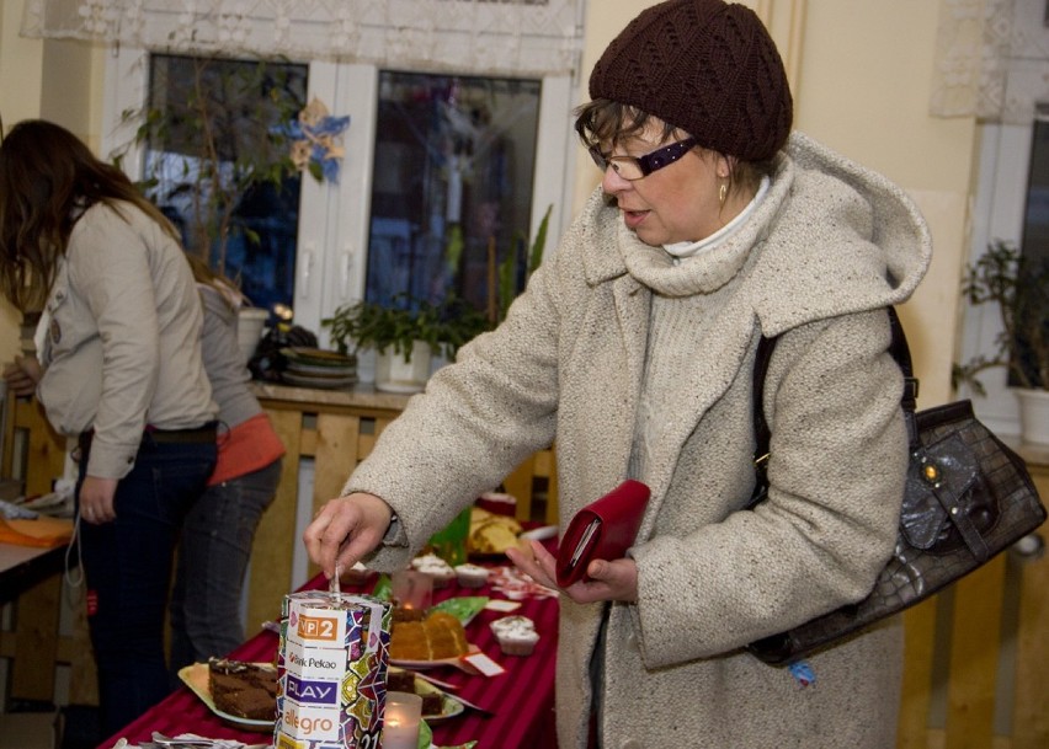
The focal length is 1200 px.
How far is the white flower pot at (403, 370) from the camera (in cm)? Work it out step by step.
Edges: (374, 366), (431, 366)
Actual span ≈ 17.8 cm
Span in pixels = 431 - 374 = 57 px
Distance = focal length · actual span / span in pixels = 1200 · 17.8 / 57 = 374.7 cm
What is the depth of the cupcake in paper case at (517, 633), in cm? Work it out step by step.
Edges: (493, 636), (539, 636)
Actual span ≈ 8.0 cm
Span in pixels = 539 - 493 = 46 px
Distance = focal length · actual span / span in pixels = 1200 · 8.0 / 46 = 208.7 cm
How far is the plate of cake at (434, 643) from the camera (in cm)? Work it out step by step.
Edges: (389, 650), (471, 650)
Actual span ≈ 13.5 cm
Span in pixels = 471 - 389 = 82 px
Distance = focal length · actual span / span in pixels = 1200 · 13.5 / 82 = 197.6 cm
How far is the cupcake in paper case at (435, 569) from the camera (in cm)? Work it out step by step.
Edges: (415, 557), (449, 582)
Actual span ≈ 8.9 cm
Span in pixels = √((449 - 415)² + (582 - 557)²) = 42 px
Distance = focal length · actual span / span in pixels = 1200 · 8.9 / 42 = 254.3 cm
